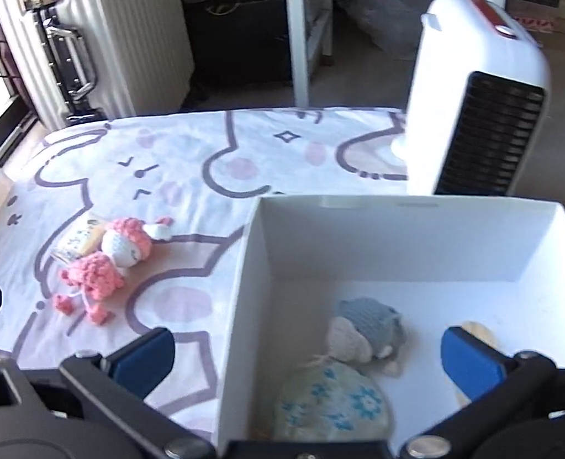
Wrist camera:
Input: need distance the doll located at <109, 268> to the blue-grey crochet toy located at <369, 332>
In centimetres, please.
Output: 26.5
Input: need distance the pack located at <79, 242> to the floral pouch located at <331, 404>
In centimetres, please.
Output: 33.4
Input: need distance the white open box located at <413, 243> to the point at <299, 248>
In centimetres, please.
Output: 10.2
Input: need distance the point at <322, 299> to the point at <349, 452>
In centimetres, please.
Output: 33.8
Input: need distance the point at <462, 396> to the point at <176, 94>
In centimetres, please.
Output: 80.2
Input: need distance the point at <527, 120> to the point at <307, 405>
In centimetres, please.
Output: 29.1
